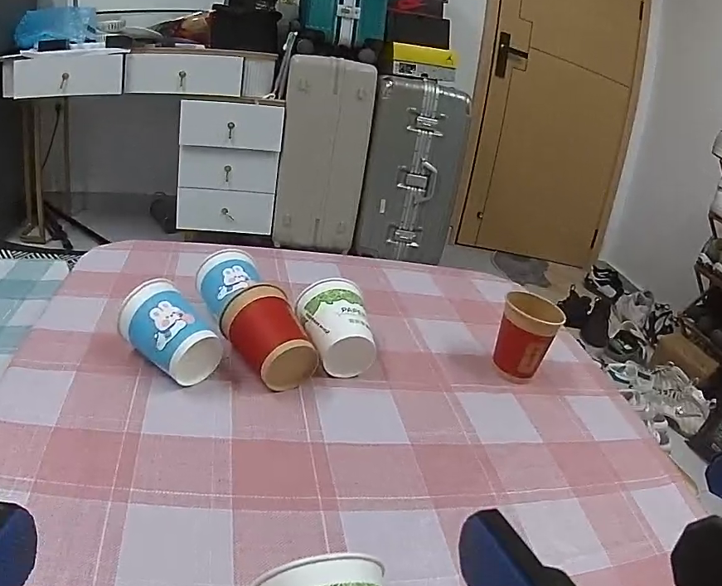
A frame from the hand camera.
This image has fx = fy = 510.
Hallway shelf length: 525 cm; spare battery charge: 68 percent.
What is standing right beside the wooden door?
A silver-grey hard-shell suitcase with metal latches is standing beside the door.
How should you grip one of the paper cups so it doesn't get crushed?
Gently, with light, even pressure
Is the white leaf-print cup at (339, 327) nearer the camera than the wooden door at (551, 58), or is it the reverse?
white leaf-print cup
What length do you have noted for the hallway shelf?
The hallway shelf is noted as 525 cm long.
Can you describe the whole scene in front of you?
I see a table covered with a checked cloth, with several paper cups in blue, red and white on it. Behind it are a white desk with drawers, some suitcases and a closed wooden door. Shoes are scattered on the floor to the right.
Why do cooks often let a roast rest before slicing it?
Resting lets the juices settle back through the meat, so less runs out when it is cut.
